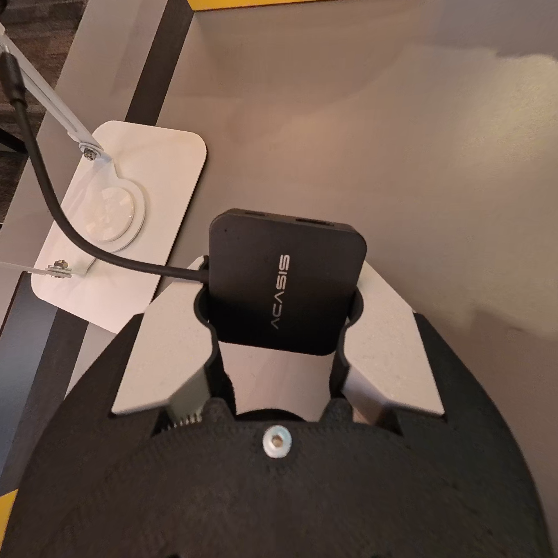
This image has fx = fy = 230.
Query: Looking at this photo, what's the depth of point <533, 359>? Answer in mm.
Result: approx. 165 mm
Query: Does point <217, 47> fall at a range of less than 130 mm from the camera?
Result: nope
Query: Compute the norm of the vector from point <73, 278> to point <217, 47>. Answer in mm.
Result: approx. 311 mm
Query: What is the depth value of point <44, 245>? Answer in mm.
Result: approx. 276 mm
Query: Need depth of point <277, 188> from the camera. Answer in mm.
Result: approx. 228 mm
Query: Identify the one closer to the camera: point <73, 278> or point <516, 211>.
Result: point <516, 211>
Query: Looking at this photo, what's the depth of point <500, 62>? Answer in mm.
Result: approx. 201 mm
